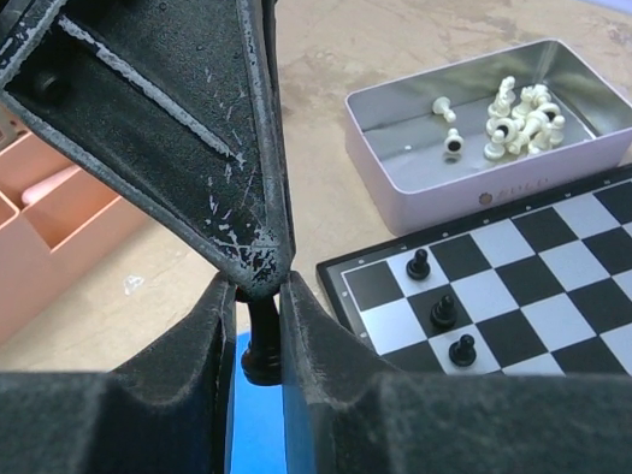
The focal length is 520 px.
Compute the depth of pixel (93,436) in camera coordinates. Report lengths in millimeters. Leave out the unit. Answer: 36
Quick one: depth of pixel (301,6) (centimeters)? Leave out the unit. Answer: 58.6
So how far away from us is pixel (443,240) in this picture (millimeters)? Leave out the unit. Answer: 376
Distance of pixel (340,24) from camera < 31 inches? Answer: yep
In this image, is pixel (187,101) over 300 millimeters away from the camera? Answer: nope
